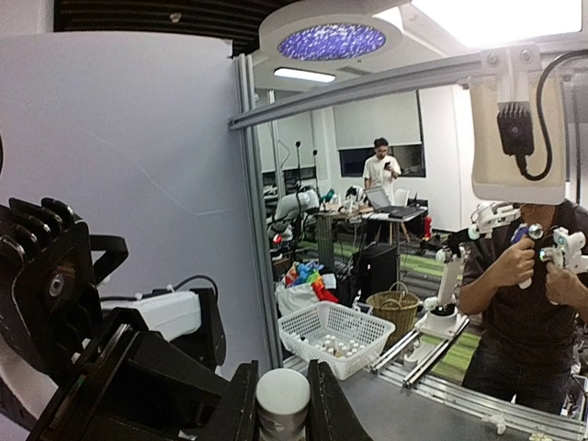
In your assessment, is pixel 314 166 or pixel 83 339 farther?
pixel 314 166

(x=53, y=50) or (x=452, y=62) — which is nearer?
(x=452, y=62)

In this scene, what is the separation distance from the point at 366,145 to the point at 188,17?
12.299ft

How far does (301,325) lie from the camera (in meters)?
1.082

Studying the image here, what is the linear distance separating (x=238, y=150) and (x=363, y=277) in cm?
229.5

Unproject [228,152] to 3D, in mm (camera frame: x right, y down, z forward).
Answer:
(-130, -141, 686)

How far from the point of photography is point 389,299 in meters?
2.238

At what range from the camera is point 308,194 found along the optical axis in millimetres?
2070

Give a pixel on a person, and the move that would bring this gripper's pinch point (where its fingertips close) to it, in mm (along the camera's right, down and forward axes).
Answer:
(524, 286), offset (581, 122, 505)

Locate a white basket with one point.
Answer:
[335,339]

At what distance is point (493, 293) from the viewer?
755 millimetres

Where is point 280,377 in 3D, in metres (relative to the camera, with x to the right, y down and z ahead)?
(-0.002, 0.044, 0.078)

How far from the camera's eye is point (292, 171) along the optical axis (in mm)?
5475

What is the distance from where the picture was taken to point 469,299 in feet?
2.718

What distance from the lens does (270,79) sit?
443.0cm

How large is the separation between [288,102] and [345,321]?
0.797 m

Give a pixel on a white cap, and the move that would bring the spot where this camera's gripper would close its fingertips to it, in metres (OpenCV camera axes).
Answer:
(282,398), offset (-0.001, -0.005, -0.023)

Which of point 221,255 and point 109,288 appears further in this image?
point 221,255

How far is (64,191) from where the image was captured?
0.468 meters

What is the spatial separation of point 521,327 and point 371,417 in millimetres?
537
